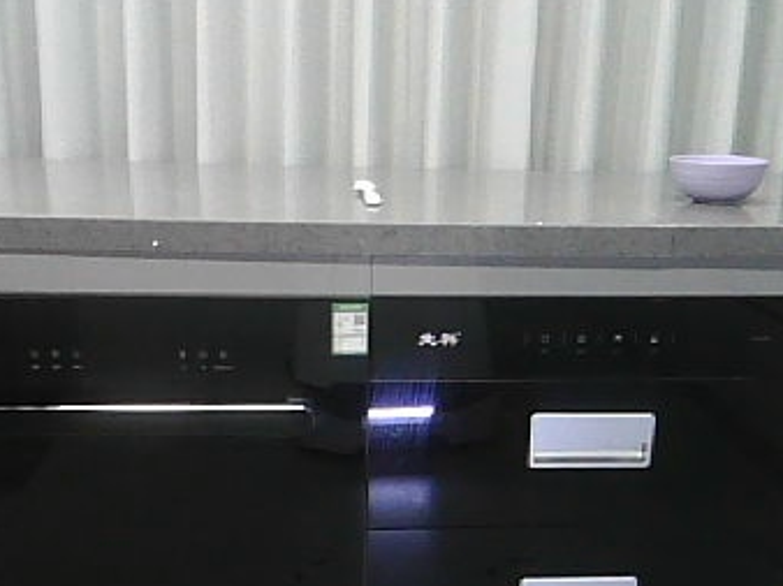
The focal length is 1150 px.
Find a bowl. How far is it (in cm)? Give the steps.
Location: (716, 179)
Endpoints: (672, 179), (760, 179)
Size in the image = 760 − 672 = 88 px
Actual size ≈ 11.4 cm
Distance from the camera = focal length × actual size ÷ size in the image = 1150 × 11.4 ÷ 88 = 149.0 cm
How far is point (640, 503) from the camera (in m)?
1.527
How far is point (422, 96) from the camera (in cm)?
193.4
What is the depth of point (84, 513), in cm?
145.2
